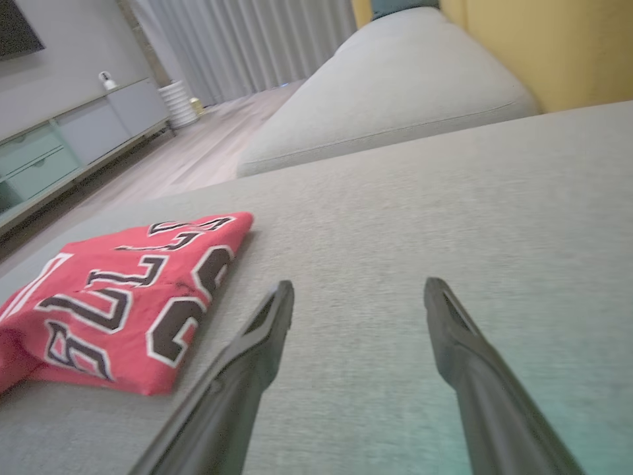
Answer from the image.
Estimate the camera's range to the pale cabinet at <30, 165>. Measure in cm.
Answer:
199.6 cm or so.
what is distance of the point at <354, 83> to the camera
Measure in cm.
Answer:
Somewhere near 70.6 cm.
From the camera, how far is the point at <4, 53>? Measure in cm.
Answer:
217.5 cm or so.
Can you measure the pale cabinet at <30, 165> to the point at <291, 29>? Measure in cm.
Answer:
I'd say 250.8 cm.
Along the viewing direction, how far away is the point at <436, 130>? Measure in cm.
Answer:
I'd say 50.7 cm.
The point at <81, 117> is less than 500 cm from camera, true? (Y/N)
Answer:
Y
